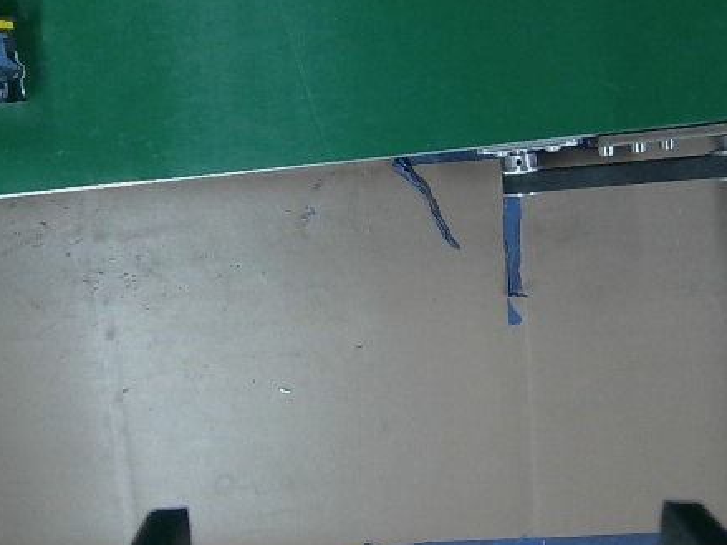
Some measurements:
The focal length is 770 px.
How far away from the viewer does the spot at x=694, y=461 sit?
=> Looks like 45.5 centimeters.
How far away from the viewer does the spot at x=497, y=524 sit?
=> The spot at x=497, y=524 sits about 47.2 centimeters away.
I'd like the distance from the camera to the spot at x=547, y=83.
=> Maybe 35.6 centimeters.
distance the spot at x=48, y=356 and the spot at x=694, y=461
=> roughly 39.3 centimeters
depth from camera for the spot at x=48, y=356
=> Approximately 47.7 centimeters.
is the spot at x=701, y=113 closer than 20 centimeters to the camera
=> no
